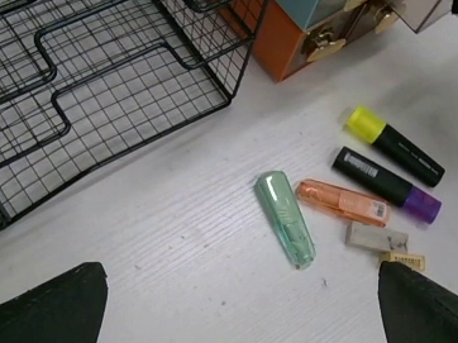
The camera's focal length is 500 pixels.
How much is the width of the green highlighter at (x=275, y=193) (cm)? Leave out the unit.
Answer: 2.6
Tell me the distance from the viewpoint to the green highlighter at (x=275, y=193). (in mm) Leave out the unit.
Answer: 422
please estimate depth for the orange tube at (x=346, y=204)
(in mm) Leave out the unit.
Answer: 434
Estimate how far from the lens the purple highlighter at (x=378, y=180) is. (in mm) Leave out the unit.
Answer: 447
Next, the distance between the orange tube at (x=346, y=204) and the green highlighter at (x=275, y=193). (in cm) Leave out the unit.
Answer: 6.4
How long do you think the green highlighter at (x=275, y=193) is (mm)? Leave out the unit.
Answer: 86
